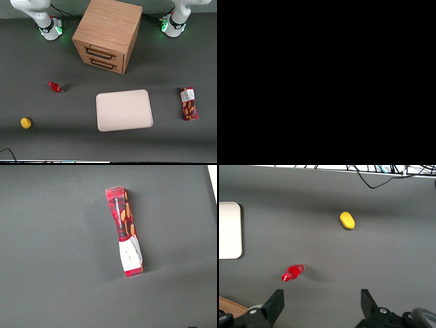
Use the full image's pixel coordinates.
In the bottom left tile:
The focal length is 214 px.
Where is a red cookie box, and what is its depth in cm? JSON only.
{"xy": [124, 230], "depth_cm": 50.2}
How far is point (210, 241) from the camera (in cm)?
59.4
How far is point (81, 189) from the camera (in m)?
0.561
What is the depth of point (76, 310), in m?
0.635
